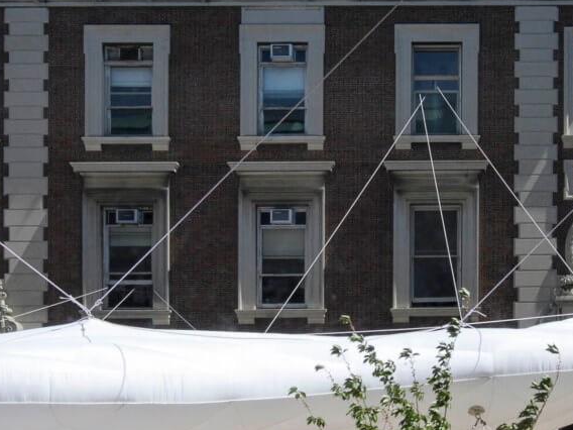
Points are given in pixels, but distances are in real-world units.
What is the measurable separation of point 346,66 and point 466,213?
4.05m

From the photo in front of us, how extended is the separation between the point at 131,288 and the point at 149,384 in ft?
35.1

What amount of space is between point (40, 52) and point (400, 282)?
29.7 feet

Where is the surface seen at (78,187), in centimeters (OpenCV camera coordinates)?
(-441, -59, 2203)

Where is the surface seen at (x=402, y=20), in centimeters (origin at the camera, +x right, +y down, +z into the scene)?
(247, -414, 2193)

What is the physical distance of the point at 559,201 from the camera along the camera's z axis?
21.9 metres

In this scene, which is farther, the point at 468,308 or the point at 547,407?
the point at 468,308

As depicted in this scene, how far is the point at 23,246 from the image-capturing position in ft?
72.1

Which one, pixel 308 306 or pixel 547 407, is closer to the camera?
pixel 547 407

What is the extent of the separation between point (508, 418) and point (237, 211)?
374 inches

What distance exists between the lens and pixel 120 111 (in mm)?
22313

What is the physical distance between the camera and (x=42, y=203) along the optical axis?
2201cm

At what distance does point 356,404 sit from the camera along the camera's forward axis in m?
11.9

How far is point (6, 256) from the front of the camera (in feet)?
72.2

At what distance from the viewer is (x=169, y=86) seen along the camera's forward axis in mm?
22024

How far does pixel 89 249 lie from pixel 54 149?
225 cm

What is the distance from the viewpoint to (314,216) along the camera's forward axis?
2200 centimetres

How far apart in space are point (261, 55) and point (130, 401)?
11982 millimetres

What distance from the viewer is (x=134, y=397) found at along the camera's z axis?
11569 mm

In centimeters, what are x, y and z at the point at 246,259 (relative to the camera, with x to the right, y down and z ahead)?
(-84, 94, 2196)

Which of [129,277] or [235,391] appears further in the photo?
[129,277]
